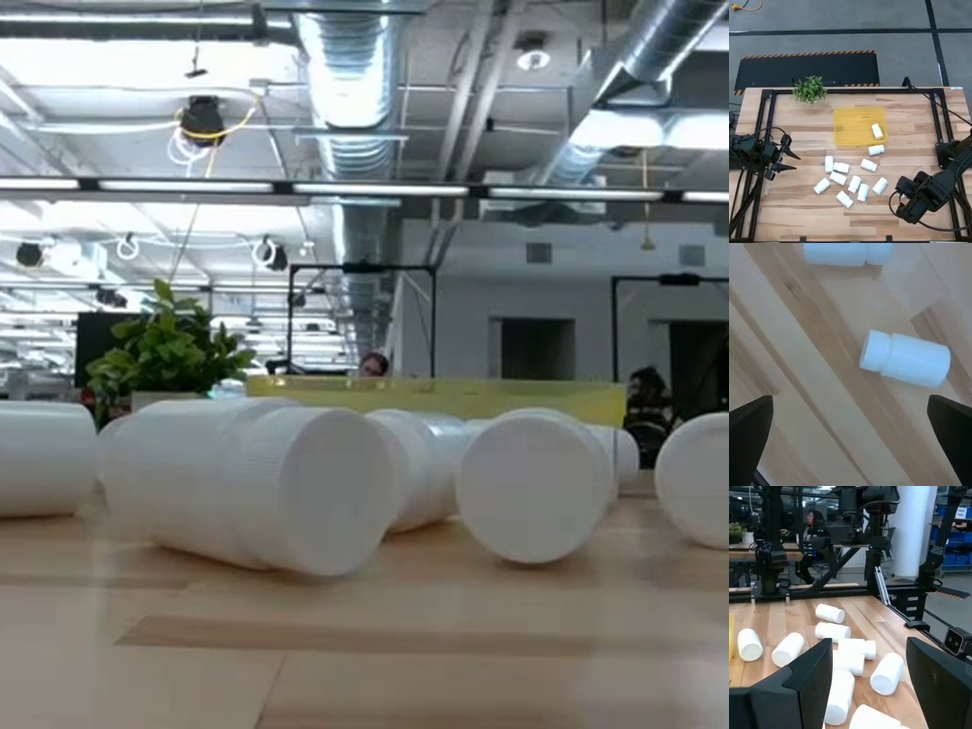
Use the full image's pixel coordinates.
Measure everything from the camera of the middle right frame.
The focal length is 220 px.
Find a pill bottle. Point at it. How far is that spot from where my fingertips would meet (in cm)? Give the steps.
Where the fingertips would meet: pixel (851, 403), depth ≈ 10.9 cm
Pill bottle: pixel (904, 358), depth ≈ 18.0 cm
Ahead = object depth - fingertip depth = 18.0 - 10.9 = 7.1 cm
Right of the fingertips ≈ 5.0 cm
Down from the fingertips ≈ -2.4 cm
Total distance = √(ahead² + right² + down²) = √(7.1² + 5.0² + (-2.4)²) = 9.0 cm
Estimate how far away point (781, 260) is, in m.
0.209
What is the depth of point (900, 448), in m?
0.235
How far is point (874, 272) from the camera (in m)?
0.205
